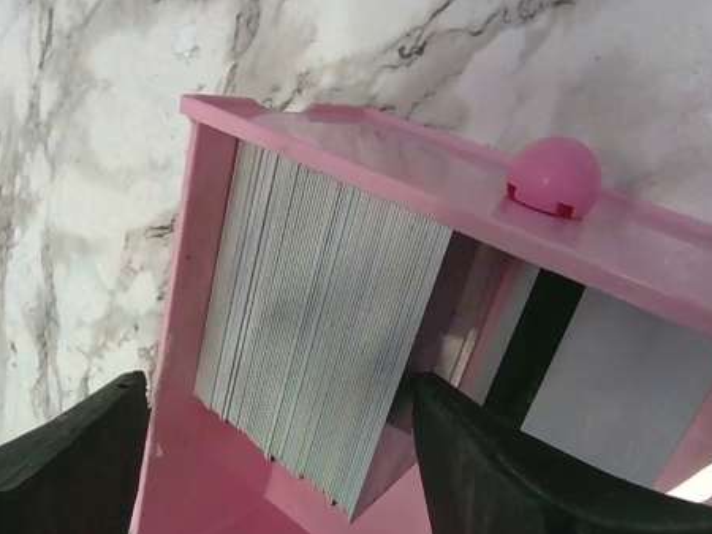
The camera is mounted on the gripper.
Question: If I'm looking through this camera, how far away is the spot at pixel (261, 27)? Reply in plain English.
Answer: About 22 centimeters.

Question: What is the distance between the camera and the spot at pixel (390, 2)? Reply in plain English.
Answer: Around 19 centimeters.

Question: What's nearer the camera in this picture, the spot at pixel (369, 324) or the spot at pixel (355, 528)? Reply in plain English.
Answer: the spot at pixel (369, 324)

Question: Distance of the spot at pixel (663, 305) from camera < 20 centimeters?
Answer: yes

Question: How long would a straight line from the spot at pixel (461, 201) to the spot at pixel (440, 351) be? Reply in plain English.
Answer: ~5 centimeters

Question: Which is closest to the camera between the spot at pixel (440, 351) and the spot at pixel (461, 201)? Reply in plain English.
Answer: Looks like the spot at pixel (461, 201).

